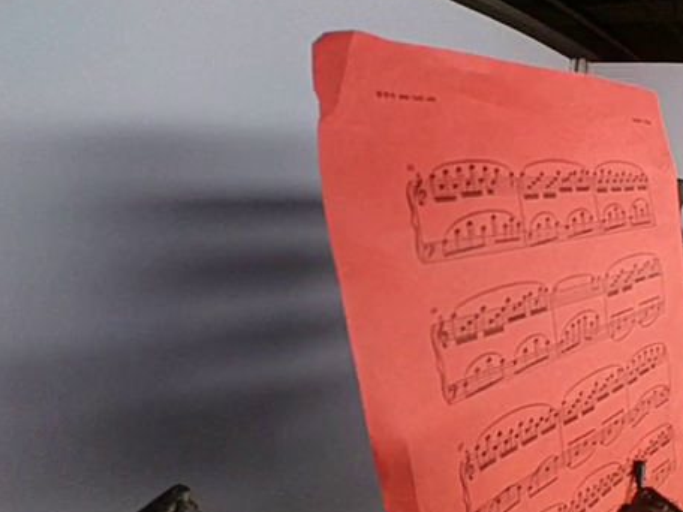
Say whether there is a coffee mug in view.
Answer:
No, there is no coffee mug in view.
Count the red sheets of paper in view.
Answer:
One sheet
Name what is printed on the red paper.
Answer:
Music notation
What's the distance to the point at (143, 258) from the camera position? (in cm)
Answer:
48.7 cm
